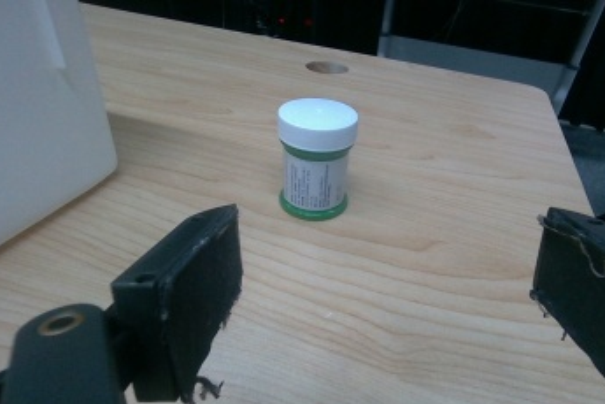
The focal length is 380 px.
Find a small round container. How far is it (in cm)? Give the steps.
Location: (318, 122)
Opposite edges: (317, 99), (317, 220)
Size in the image = 220 - 99 = 121 px
Actual size ≈ 6.4 cm
Distance from the camera = focal length × actual size / size in the image = 380 × 6.4 / 121 = 20.1 cm
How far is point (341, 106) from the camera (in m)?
0.200
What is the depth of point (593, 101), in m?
1.298
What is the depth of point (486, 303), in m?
0.173
